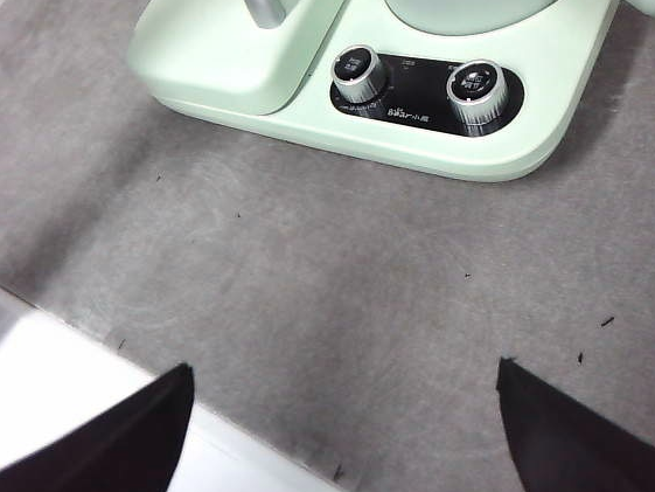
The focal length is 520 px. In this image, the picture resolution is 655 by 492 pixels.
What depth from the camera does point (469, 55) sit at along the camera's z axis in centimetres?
33.8

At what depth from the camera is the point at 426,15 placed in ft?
1.130

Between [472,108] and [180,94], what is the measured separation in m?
0.238

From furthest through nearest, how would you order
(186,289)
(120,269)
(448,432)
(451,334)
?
(120,269) → (186,289) → (451,334) → (448,432)

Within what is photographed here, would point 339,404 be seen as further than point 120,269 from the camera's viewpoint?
No

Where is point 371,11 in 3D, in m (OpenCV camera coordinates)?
(0.033, -0.172, 0.389)

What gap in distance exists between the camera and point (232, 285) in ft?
1.373

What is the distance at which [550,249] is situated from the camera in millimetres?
325

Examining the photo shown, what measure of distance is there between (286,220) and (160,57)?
6.29 inches

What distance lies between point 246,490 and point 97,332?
0.662ft

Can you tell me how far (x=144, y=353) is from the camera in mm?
430

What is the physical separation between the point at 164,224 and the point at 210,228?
0.174 feet

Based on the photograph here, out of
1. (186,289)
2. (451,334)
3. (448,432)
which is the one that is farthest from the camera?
(186,289)

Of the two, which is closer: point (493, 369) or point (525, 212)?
point (493, 369)

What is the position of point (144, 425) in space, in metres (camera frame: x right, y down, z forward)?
(-0.034, 0.033, 0.098)

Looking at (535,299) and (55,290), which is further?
(55,290)

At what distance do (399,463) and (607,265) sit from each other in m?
0.170

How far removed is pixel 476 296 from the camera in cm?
33.3

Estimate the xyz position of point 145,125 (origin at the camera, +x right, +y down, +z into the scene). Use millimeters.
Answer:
(-184, -122, 542)

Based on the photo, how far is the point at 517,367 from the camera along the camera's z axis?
11.5cm

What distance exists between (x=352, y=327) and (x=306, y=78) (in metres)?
0.185

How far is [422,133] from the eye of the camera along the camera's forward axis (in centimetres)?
33.2

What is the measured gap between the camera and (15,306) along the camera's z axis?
51.8 centimetres
